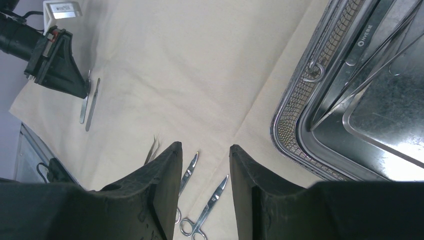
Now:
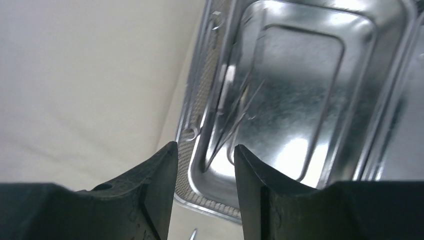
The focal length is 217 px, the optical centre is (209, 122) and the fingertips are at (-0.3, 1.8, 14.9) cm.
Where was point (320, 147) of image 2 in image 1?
out of view
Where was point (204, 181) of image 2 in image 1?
[309, 140]
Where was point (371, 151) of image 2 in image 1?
out of view
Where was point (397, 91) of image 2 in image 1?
out of view
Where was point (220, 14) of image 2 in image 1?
out of view
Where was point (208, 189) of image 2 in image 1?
[313, 149]
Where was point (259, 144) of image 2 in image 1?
[399, 110]
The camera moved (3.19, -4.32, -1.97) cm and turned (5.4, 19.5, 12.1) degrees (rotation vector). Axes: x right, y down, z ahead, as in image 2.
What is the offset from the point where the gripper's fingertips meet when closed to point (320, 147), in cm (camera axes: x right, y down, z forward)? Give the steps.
Same point in image 1: out of view, so can't triangulate
Estimated depth ≈ 24.7 cm
Right of the camera ≈ 12.8 cm
Down from the camera ≈ 2.8 cm
From the fingertips = (right, down, depth) - fingertips = (12.8, 2.8, 24.7) - (-0.3, 1.8, 14.9) = (13.1, 1.0, 9.8) cm
Would the fingertips close on that exact spot? no
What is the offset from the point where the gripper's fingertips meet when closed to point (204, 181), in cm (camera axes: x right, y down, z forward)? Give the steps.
Same point in image 1: (309, 140)
Lens distortion: small
Corrected for the turn = (309, 140) rotated by (-5.4, -19.5, -12.1) degrees = (233, 146)
Shift in y = 146 - 181 = -35 px
Pixels from centre = 146 - 122 = 24 px
Depth = (focal length × move down - pixels from centre × move ahead) / shift = (217 × (-4.32) - 24 × (-1.97)) / (-35) = (-937.44 - (-47.28)) / (-35) = -890.16 / (-35) = 25.4 cm
Right of the camera = (x - centre x) × depth / focal length = (204 - 209) × 25.4 / 217 = -0.6 cm
Down from the camera = (y - centre y) × depth / focal length = (181 - 122) × 25.4 / 217 = 6.9 cm
From the fingertips = (right, down, depth) - fingertips = (-0.6, 6.9, 25.4) - (-0.3, 1.8, 14.9) = (-0.3, 5.1, 10.5) cm
Would the fingertips close on that exact spot? no
